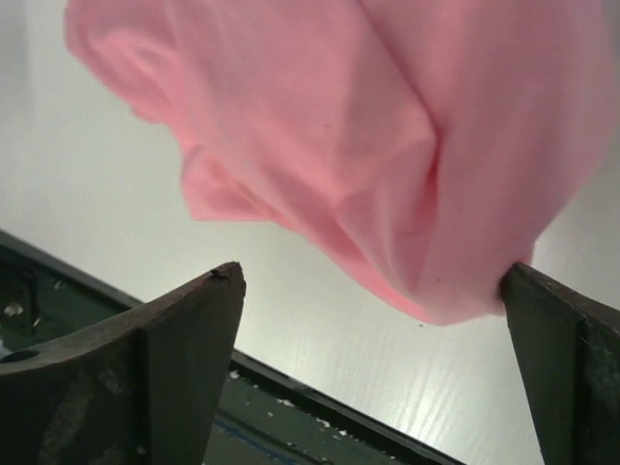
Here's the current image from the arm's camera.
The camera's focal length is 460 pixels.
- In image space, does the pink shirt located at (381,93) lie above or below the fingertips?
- Above.
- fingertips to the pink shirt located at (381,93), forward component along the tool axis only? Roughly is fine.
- 4 in.
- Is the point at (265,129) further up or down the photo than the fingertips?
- Up.
